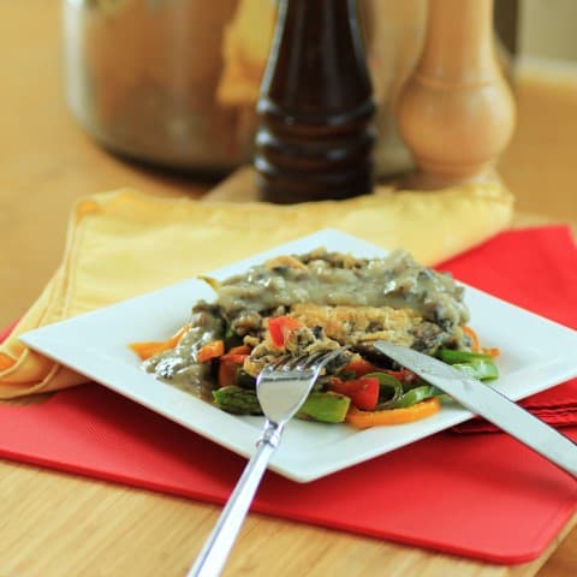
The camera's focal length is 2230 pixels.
(1) In this picture, how far from the camera is the spot at column 179, row 292? Give it in inches. Roughly is fine. Leave out the unit.
Solution: 47
(2) Does the orange bell pepper strip @ column 392, row 415 lie beyond 60 inches of the camera? Return a boolean.
Solution: false
(3) Let me know the depth of the green vegetable @ column 307, row 411. Give it in inches. Roughly is fine. Leave out the unit.
Solution: 42
(4) How far does the spot at column 285, row 315 lie from the point of view of this shot? Give it in inches. Roughly is fine. Leave out the unit.
Solution: 43
(5) dist the green vegetable @ column 307, row 411 to the green pepper strip @ column 460, row 356? Give it in inches. Roughly is fine. Leave out the unit.
Solution: 4
